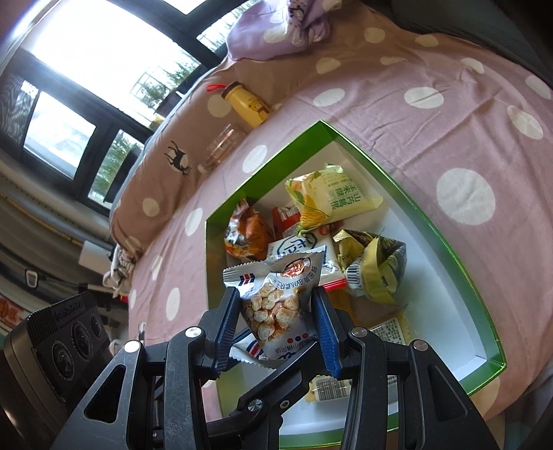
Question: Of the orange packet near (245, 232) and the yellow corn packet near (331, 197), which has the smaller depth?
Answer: the yellow corn packet

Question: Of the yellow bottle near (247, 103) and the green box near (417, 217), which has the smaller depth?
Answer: the green box

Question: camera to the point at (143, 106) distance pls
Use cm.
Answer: about 93.6 cm

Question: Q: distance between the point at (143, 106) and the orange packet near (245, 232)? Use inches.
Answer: about 51.6 in

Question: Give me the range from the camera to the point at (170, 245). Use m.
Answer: about 0.517 m

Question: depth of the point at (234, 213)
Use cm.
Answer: about 26.6 cm

